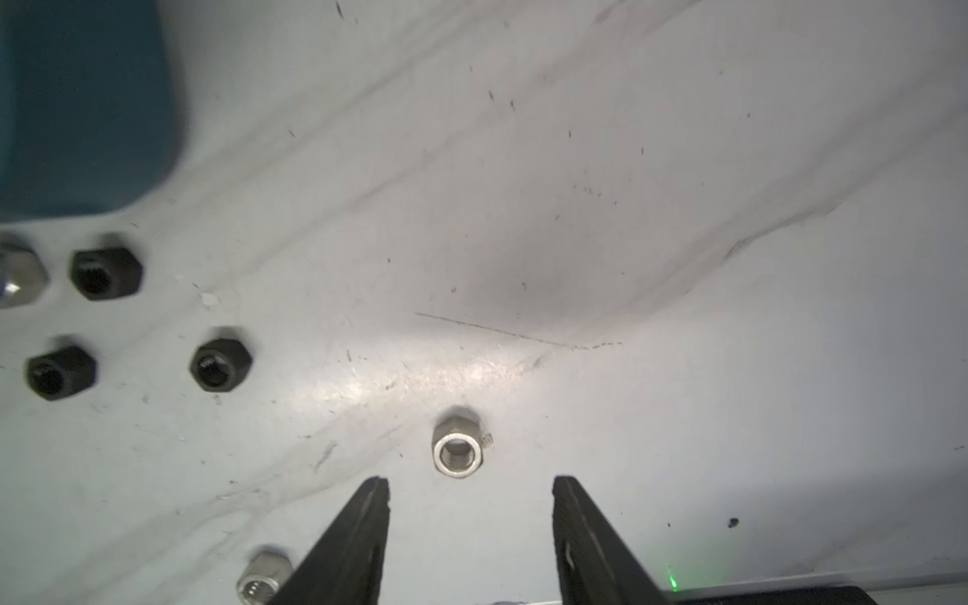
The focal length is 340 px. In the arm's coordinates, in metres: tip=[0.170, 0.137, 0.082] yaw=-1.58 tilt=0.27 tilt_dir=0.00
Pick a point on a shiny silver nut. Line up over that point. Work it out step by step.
Shiny silver nut: at (459, 452)
Spot straight below the gripper: (474, 384)
Gap right in the image ≈ -0.008 m
Gap up in the image ≈ -0.033 m
Image right, in the arm's axes = (cos(yaw), sin(yaw)) = (cos(-1.58), sin(-1.58)) = (-0.009, -1.000)
Image up, in the arm's axes = (-sin(yaw), cos(yaw)) = (1.000, -0.009)
Move = gap right · image right + gap up · image up = -0.008 · (-0.009, -1.000) + (-0.033) · (1.000, -0.009) = (-0.033, 0.008) m
Target = tip + move = (0.170, 0.137) + (-0.033, 0.008) = (0.137, 0.145) m
Distance to move = √((-0.033)² + 0.008²) = 0.034 m
Lined up to begin with (within 0.02 m)? 0.034 ≥ 0.02, so no
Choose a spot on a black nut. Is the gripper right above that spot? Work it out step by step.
Black nut: at (106, 271)
Spot straight below the gripper: (474, 384)
Gap right in the image ≈ -0.161 m
Gap up in the image ≈ 0.051 m
Image right, in the arm's axes = (cos(yaw), sin(yaw)) = (cos(-1.58), sin(-1.58)) = (-0.009, -1.000)
Image up, in the arm's axes = (-sin(yaw), cos(yaw)) = (1.000, -0.009)
Move = gap right · image right + gap up · image up = -0.161 · (-0.009, -1.000) + 0.051 · (1.000, -0.009) = (0.052, 0.161) m
Target = tip + move = (0.170, 0.137) + (0.052, 0.161) = (0.222, 0.298) m
Distance to move = √(0.052² + 0.161²) = 0.169 m
Lined up (within 0.02 m)? 0.169 ≥ 0.02, so no
